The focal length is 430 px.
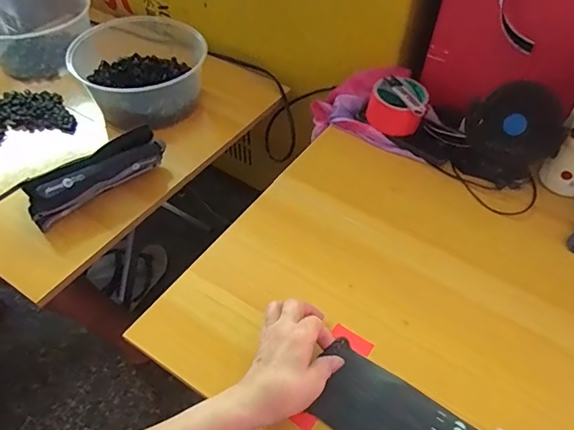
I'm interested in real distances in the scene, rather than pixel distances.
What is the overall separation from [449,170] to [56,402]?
0.977 metres

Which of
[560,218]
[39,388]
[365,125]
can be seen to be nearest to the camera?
[560,218]

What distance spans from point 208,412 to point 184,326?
169 millimetres

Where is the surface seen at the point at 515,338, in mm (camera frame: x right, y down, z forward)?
(260, 142, 475)

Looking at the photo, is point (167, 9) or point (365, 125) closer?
point (365, 125)

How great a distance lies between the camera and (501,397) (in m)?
0.464

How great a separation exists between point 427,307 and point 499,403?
0.130 meters

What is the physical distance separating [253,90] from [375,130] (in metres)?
0.328

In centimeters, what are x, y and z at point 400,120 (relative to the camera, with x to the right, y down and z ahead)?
(17.5, -14.4, 68.0)

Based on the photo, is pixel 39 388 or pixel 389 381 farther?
pixel 39 388

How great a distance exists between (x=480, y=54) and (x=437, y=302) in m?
0.406

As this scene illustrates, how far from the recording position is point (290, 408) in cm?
37.5

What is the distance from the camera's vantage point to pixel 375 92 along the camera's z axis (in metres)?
0.688

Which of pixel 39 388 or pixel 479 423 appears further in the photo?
pixel 39 388

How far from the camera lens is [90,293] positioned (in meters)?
1.167

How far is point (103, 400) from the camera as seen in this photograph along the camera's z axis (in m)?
0.971

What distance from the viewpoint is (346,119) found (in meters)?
0.744

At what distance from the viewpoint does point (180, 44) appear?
945 mm

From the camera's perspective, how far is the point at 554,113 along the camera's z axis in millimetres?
615

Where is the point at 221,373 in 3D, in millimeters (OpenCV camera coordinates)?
(-83, 201, 529)

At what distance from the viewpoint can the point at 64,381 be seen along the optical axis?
0.991 metres

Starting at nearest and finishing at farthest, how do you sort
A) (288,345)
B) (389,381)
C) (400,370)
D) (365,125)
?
(288,345)
(389,381)
(400,370)
(365,125)

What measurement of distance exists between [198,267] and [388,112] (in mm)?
377
